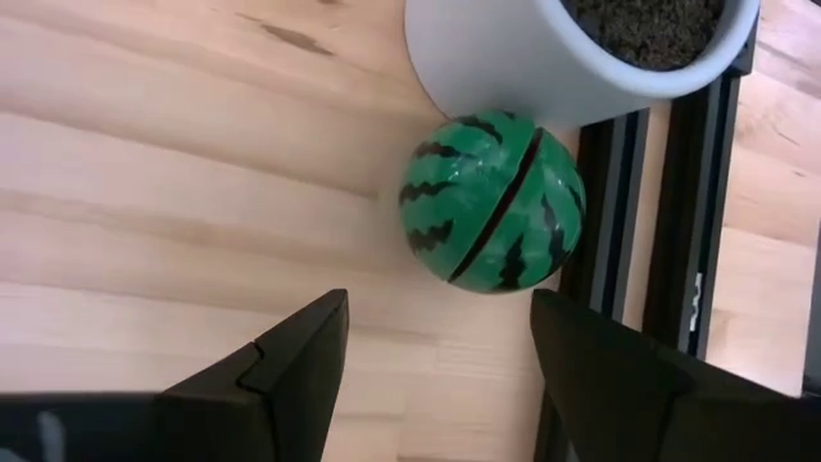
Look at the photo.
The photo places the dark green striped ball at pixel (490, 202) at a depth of 11.9cm.
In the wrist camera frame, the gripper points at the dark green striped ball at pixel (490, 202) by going up.
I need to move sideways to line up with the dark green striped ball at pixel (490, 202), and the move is 1.3cm right.
